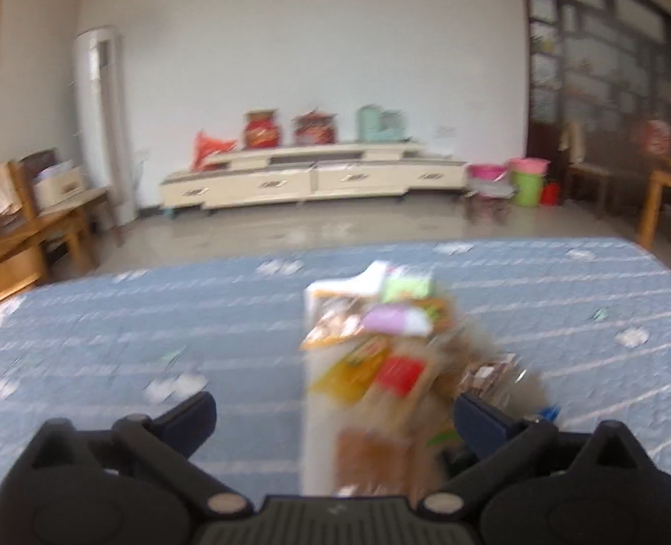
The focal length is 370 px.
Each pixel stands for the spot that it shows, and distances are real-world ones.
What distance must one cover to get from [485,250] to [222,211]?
251.6 cm

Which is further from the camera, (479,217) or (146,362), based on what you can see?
(479,217)

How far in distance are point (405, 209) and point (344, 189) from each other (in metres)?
0.472

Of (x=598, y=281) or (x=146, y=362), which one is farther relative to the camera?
(x=598, y=281)

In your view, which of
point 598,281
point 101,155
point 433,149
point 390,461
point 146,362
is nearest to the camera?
point 390,461

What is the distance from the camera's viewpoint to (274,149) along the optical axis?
2589 millimetres

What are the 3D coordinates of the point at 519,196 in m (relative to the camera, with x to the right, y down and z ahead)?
(1.531, -0.673, 2.782)

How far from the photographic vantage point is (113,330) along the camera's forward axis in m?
0.445

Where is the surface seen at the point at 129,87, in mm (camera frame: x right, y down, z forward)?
(-1655, -1551, 2379)

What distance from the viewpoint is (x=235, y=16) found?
2254mm

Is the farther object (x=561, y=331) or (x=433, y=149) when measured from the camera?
(x=433, y=149)

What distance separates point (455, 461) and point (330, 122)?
2.718m

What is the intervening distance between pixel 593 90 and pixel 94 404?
414.9 centimetres

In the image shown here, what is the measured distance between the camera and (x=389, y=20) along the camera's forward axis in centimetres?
237.2

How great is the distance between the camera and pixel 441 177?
273.7cm

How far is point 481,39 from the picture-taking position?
2.452 metres

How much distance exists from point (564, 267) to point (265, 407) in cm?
55.8

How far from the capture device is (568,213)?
2.644 meters

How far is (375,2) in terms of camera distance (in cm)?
229.5

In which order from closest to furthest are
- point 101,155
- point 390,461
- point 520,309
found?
point 390,461 < point 520,309 < point 101,155

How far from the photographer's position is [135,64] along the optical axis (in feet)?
7.545

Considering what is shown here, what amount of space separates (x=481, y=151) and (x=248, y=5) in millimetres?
2251

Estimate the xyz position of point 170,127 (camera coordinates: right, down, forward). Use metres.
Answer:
(-1.309, -1.197, 2.589)
